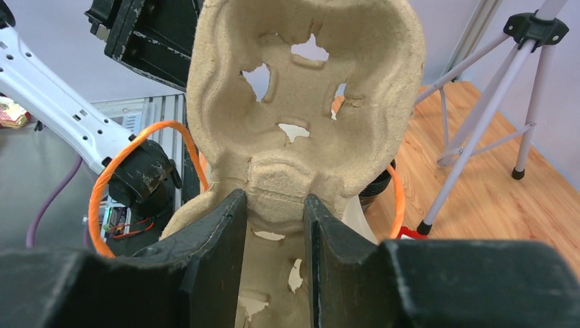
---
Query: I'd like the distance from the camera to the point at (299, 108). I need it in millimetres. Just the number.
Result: 175
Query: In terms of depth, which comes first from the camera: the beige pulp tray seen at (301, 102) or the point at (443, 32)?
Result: beige pulp tray seen at (301, 102)
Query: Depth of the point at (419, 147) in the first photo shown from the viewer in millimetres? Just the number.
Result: 621
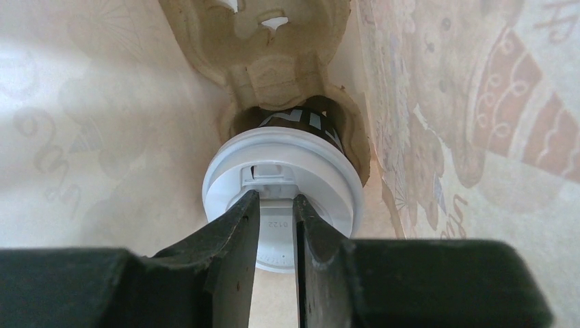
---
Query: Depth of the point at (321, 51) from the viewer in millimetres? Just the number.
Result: 267
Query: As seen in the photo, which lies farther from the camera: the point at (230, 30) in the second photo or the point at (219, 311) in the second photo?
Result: point at (230, 30) in the second photo
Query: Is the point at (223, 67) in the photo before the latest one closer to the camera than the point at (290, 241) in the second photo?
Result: yep
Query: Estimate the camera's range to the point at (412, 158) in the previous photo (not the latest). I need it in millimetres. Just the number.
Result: 602
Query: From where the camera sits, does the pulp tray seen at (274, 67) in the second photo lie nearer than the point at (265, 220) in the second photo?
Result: nope
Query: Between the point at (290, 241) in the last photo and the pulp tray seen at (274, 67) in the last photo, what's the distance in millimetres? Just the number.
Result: 170
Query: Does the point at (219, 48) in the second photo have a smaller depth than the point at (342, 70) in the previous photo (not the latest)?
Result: nope
